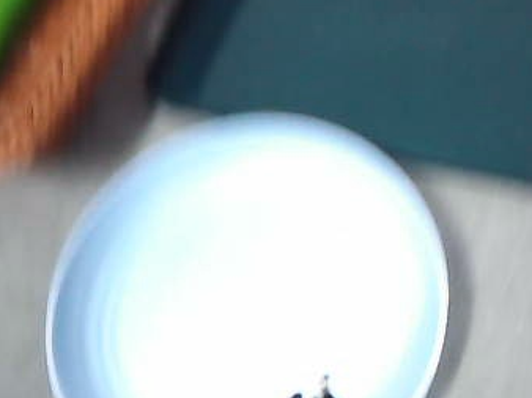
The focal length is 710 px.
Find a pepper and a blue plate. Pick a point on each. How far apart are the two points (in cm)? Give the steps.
Pepper: at (8, 10), depth ≈ 41.3 cm
Blue plate: at (254, 294), depth ≈ 36.3 cm
Difference across the image ≈ 21.9 cm
Depth difference = 41.3 − 36.3 = 5.0 cm
Distance = √(difference across the image² + depth difference²) = √(21.9² + 5.0²) = 22.5 cm
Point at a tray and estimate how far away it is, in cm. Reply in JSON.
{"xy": [425, 41], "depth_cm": 39.0}
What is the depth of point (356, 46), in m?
0.398
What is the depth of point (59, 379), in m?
0.346
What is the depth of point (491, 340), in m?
0.334
